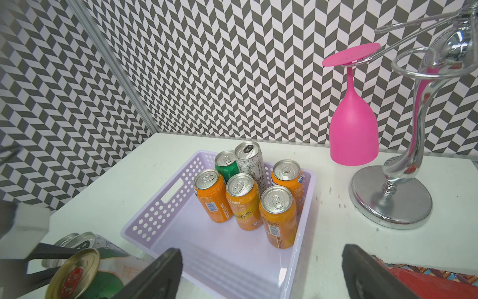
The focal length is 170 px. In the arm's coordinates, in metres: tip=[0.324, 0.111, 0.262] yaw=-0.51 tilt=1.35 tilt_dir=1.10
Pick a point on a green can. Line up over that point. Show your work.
Green can: at (227, 167)
Going straight down, the gripper lands: below the image
Gap right in the image ≈ -0.081 m
Gap up in the image ≈ 0.225 m
Image right, in the arm's axes = (cos(yaw), sin(yaw)) = (cos(-0.51), sin(-0.51)) = (0.873, -0.488)
Image up, in the arm's axes = (-sin(yaw), cos(yaw)) = (0.488, 0.873)
Move = gap right × image right + gap up × image up = -0.081 × (0.873, -0.488) + 0.225 × (0.488, 0.873) = (0.039, 0.236) m
Target = tip + move = (0.324, 0.111) + (0.039, 0.236) = (0.363, 0.347) m
Length of the move = √(0.039² + 0.236²) = 0.239 m
Lined up already (within 0.02 m)? 0.239 ≥ 0.02, so no
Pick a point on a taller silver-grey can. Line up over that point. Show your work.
Taller silver-grey can: at (252, 161)
Going straight down, the gripper lands: below the image
Gap right in the image ≈ -0.023 m
Gap up in the image ≈ 0.213 m
Image right, in the arm's axes = (cos(yaw), sin(yaw)) = (cos(-0.51), sin(-0.51)) = (0.873, -0.488)
Image up, in the arm's axes = (-sin(yaw), cos(yaw)) = (0.488, 0.873)
Move = gap right × image right + gap up × image up = -0.023 × (0.873, -0.488) + 0.213 × (0.488, 0.873) = (0.084, 0.197) m
Target = tip + move = (0.324, 0.111) + (0.084, 0.197) = (0.408, 0.308) m
Length of the move = √(0.084² + 0.197²) = 0.214 m
Lined up already (within 0.02 m)? 0.214 ≥ 0.02, so no
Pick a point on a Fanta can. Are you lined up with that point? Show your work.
Fanta can: at (286, 178)
Going straight down, the gripper lands: below the image
Gap right in the image ≈ 0.040 m
Gap up in the image ≈ 0.175 m
Image right, in the arm's axes = (cos(yaw), sin(yaw)) = (cos(-0.51), sin(-0.51)) = (0.873, -0.488)
Image up, in the arm's axes = (-sin(yaw), cos(yaw)) = (0.488, 0.873)
Move = gap right × image right + gap up × image up = 0.040 × (0.873, -0.488) + 0.175 × (0.488, 0.873) = (0.120, 0.133) m
Target = tip + move = (0.324, 0.111) + (0.120, 0.133) = (0.444, 0.244) m
Length of the move = √(0.120² + 0.133²) = 0.179 m
Lined up (within 0.02 m)? 0.179 ≥ 0.02, so no
